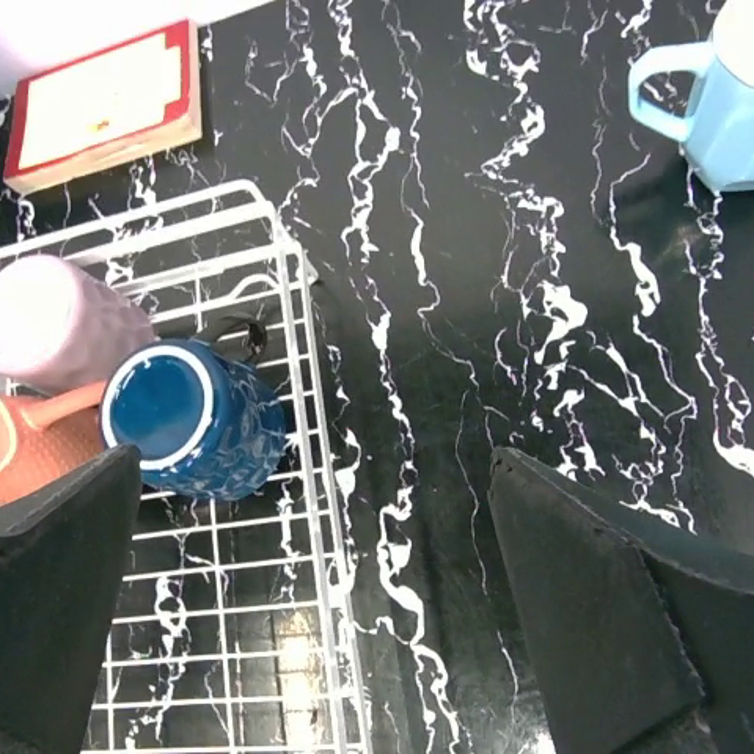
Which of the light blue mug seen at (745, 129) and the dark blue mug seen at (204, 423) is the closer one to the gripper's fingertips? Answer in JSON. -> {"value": "dark blue mug"}
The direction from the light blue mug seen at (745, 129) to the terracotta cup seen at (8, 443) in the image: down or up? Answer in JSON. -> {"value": "down"}
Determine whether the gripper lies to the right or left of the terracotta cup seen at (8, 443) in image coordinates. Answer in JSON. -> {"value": "right"}
